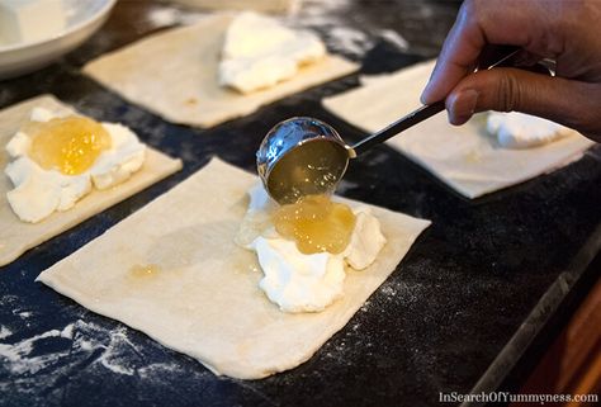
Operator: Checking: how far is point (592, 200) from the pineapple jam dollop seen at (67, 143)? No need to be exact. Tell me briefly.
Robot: About 26 cm, straight-line.
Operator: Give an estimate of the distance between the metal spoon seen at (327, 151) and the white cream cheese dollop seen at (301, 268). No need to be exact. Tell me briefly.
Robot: roughly 6 cm
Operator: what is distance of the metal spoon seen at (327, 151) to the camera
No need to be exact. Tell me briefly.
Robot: About 47 cm from the camera.
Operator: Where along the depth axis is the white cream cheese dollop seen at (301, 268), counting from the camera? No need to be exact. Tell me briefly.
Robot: That's 44 cm.
